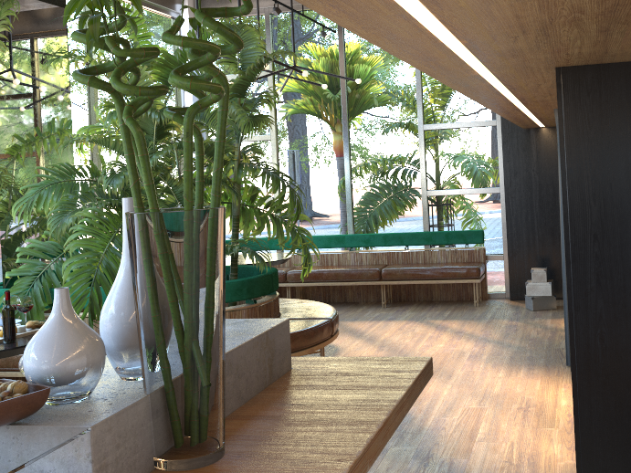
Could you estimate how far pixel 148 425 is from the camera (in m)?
1.70

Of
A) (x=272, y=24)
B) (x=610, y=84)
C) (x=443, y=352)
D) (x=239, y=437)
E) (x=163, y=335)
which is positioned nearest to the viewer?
(x=163, y=335)

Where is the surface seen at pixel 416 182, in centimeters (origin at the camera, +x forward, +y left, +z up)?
(998, -126, 67)

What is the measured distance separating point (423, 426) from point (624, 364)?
6.65ft

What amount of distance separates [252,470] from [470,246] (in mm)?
8431

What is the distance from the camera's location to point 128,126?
159 cm

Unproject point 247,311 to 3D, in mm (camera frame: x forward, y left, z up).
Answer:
(6388, 512, -573)

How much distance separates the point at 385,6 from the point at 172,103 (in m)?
8.78

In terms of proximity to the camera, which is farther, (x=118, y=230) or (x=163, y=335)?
(x=118, y=230)

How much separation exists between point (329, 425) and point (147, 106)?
840 millimetres

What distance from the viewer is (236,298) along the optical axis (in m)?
6.32

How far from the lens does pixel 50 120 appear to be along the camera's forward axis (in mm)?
7394

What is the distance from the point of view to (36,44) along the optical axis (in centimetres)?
720

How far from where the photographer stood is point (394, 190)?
10077 millimetres

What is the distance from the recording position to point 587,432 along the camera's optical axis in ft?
11.3

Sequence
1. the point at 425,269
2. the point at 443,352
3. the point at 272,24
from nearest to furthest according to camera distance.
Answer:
the point at 443,352, the point at 425,269, the point at 272,24

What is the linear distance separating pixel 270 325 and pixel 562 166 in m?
1.63

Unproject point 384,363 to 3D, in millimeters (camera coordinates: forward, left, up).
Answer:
(2450, -209, -378)

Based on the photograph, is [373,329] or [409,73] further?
[409,73]

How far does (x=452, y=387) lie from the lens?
19.7 feet

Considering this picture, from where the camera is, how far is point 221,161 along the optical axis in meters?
1.71

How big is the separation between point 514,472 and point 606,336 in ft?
4.12

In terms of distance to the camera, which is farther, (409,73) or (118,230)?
(409,73)
